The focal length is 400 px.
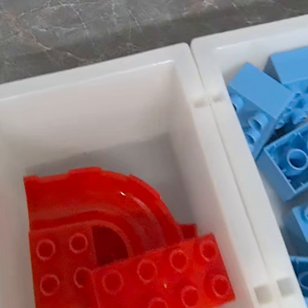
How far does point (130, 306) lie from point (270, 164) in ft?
0.390

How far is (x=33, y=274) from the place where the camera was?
20.2cm

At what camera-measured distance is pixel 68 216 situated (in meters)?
0.215

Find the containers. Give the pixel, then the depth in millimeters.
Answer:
(78, 77), 204 millimeters

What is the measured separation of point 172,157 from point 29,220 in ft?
0.330

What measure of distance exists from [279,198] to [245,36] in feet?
0.332

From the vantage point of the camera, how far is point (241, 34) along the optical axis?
0.215 meters

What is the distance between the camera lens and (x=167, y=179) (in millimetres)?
264

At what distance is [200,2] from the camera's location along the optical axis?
1.078 feet

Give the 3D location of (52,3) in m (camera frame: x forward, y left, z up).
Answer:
(0.327, 0.082, 0.114)

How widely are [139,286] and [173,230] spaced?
0.035 m

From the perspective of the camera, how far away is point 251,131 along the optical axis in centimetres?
22.4

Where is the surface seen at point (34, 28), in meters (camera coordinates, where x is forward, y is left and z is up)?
(0.317, 0.095, 0.093)

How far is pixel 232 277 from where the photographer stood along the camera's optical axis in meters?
0.180

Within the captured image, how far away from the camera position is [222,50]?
0.212 m
